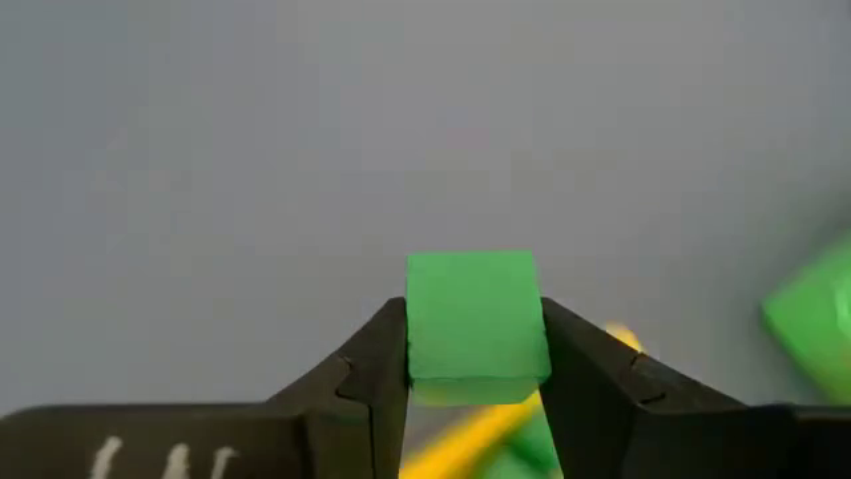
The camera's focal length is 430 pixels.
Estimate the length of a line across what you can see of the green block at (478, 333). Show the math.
Real span: about 3.7 cm
Endpoints: (476, 251), (480, 403)
Span in pixels = sqrt((480 - 476)^2 + (403 - 251)^2) = 152 px
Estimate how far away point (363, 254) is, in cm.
21.7
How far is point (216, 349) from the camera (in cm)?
20.4
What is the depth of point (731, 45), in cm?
25.6
